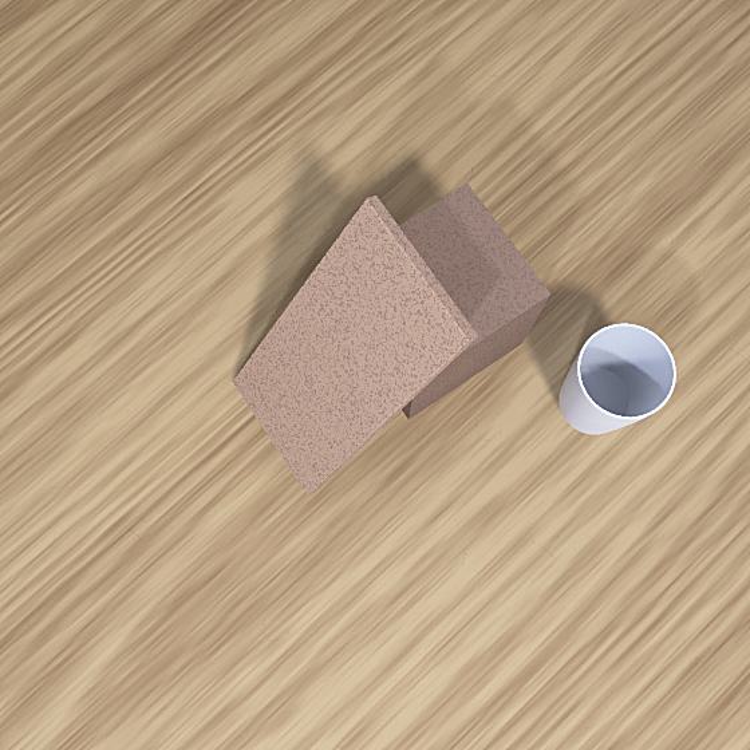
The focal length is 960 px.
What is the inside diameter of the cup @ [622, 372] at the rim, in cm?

5 centimeters

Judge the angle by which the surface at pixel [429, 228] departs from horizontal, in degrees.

0 degrees

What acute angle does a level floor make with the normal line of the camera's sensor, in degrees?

77 degrees

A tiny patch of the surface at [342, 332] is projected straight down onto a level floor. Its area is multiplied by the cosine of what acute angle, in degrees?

55 degrees

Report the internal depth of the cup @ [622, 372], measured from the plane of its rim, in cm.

7 centimeters

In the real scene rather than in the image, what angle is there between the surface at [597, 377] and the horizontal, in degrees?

0 degrees

